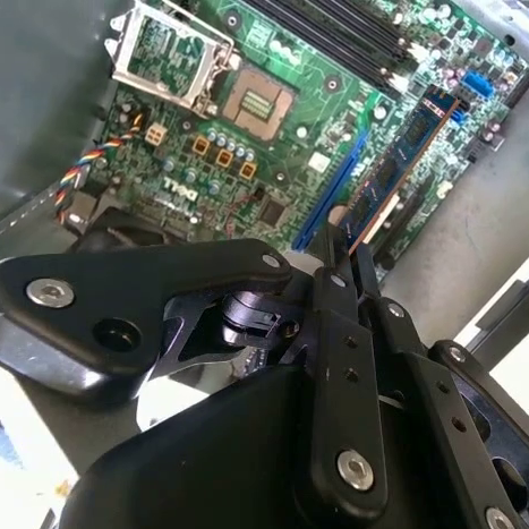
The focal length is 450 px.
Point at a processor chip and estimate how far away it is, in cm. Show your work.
Position in the image: (257, 107)
Opposite edges: (231, 90), (283, 117)
Size in pixels = √((283 - 231)² + (117 - 90)²) = 59 px
Actual size ≈ 3.9 cm
Depth = focal length · actual size / size in pixels = 450 · 3.9 / 59 = 29.7 cm
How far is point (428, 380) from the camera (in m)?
0.091
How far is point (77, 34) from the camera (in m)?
0.225
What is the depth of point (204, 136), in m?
0.318
